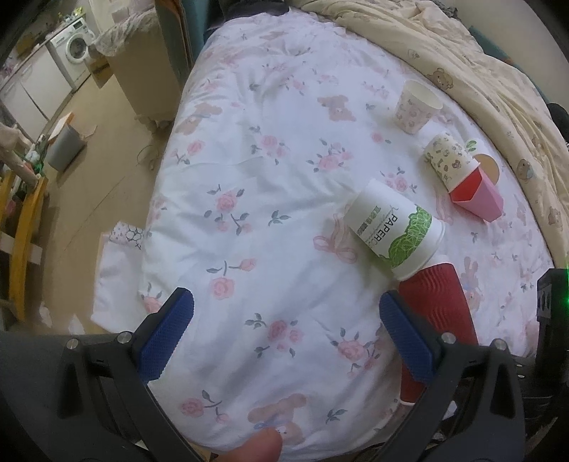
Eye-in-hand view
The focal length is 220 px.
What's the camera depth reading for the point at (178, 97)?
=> 63.5 centimeters.
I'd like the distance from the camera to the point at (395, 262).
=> 17.4 centimeters.
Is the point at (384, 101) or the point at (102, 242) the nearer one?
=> The point at (384, 101).
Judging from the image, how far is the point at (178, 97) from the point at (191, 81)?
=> 47.3 centimeters.
